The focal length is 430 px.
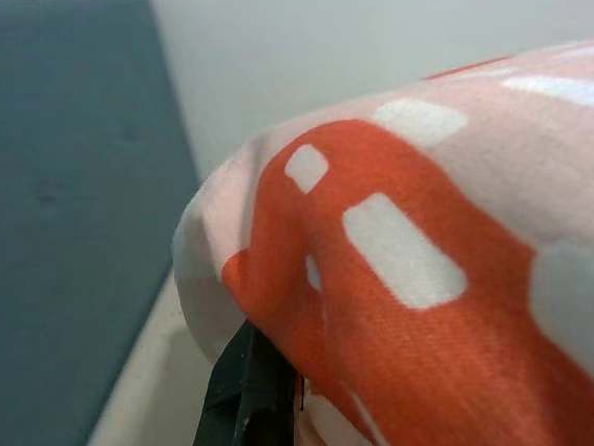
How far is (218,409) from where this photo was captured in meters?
0.072

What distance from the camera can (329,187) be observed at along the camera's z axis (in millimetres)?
66

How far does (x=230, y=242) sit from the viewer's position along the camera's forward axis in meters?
0.089

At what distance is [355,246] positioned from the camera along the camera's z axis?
2.37 inches

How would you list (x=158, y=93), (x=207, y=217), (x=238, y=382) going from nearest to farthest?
(x=238, y=382), (x=207, y=217), (x=158, y=93)

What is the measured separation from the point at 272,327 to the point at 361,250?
2.4cm

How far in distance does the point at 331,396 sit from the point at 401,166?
0.036 metres

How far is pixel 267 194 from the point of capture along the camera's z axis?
0.260 ft

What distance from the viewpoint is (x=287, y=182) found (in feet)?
0.245

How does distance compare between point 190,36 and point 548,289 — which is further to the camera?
point 190,36

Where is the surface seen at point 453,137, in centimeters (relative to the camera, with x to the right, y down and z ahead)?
(2.3, -1.3, 6.2)

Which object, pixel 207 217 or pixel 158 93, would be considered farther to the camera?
pixel 158 93

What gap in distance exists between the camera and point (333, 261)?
6.2 centimetres

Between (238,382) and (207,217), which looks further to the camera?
(207,217)

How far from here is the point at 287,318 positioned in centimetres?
7.1

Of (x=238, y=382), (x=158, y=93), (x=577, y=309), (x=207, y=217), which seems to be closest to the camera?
(x=577, y=309)

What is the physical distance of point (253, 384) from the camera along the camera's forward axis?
0.226 feet

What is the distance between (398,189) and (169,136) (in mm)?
829

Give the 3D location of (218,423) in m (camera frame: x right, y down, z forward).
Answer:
(-0.013, 0.033, 0.070)

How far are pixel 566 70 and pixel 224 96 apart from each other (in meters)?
0.862

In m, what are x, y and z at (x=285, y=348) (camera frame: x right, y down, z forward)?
(-0.002, 0.021, 0.071)

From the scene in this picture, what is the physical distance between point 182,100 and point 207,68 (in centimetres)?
8.4
